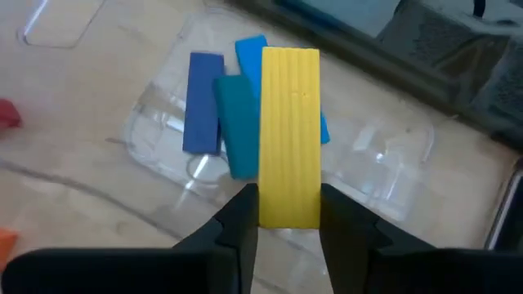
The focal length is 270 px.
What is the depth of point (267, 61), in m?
0.109
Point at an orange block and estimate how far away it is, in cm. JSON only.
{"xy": [8, 235], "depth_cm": 18.7}
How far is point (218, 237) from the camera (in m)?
0.063
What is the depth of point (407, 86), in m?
0.213
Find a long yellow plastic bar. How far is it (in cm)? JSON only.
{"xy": [289, 180], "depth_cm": 10.1}
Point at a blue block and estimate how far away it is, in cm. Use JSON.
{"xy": [202, 143], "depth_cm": 19.1}
